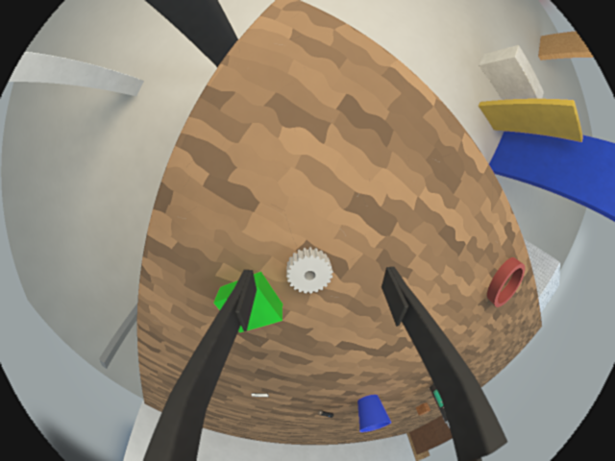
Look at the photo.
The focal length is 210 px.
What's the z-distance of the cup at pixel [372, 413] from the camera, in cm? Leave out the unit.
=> 30.7
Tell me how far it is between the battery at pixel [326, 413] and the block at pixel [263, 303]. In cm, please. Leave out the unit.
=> 42.8
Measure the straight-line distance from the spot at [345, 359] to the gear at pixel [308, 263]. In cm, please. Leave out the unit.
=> 20.3
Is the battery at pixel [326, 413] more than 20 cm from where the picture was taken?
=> yes
